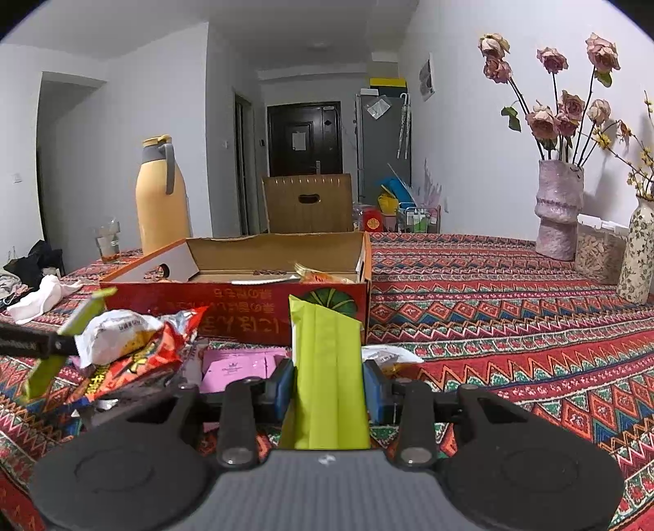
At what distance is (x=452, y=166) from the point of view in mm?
1666

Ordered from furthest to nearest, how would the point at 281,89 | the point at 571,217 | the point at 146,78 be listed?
the point at 281,89
the point at 146,78
the point at 571,217

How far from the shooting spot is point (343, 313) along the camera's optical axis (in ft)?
0.90

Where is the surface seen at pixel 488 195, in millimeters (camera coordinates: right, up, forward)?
(747, 465, 1224)

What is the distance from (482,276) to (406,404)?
457 millimetres

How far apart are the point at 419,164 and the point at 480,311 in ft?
8.42

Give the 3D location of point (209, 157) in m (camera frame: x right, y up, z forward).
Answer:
(-1.153, 1.337, 2.572)

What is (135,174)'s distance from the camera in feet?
8.38

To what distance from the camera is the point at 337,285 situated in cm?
26.5

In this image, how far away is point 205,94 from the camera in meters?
2.29

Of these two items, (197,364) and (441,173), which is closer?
(197,364)

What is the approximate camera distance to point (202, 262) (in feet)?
1.69

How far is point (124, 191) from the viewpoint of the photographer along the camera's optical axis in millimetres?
2621

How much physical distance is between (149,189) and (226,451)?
74.1 centimetres

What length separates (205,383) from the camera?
215 mm

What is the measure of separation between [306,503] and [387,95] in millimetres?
3408

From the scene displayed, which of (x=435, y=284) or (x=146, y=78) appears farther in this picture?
(x=146, y=78)

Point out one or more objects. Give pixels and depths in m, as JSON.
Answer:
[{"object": "patterned cloth", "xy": [511, 327], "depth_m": 0.309}, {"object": "box", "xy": [245, 310], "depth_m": 0.284}, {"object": "plain green snack packet", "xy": [329, 367], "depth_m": 0.127}, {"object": "pink packet", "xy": [241, 365], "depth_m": 0.237}]
